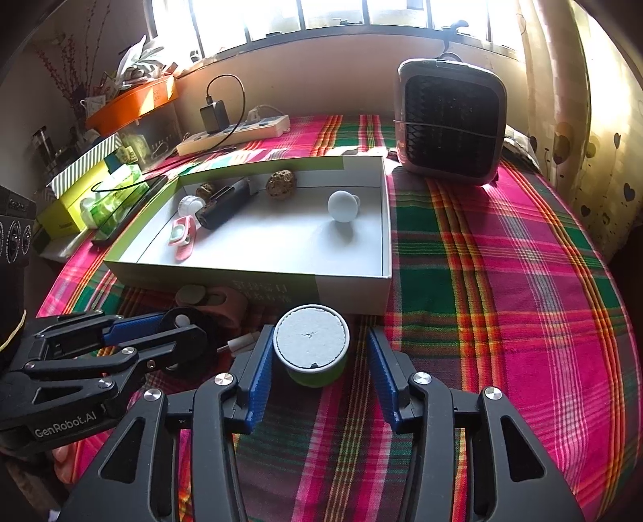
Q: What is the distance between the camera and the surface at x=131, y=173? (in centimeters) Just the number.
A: 33.0
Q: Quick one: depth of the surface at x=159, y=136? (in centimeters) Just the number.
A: 47.8
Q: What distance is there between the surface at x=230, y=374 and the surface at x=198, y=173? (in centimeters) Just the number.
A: 25.3
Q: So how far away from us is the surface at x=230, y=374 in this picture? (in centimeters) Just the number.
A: 7.8
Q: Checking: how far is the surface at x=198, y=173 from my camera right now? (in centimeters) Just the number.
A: 25.0
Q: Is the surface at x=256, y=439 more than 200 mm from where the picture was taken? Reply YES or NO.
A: NO
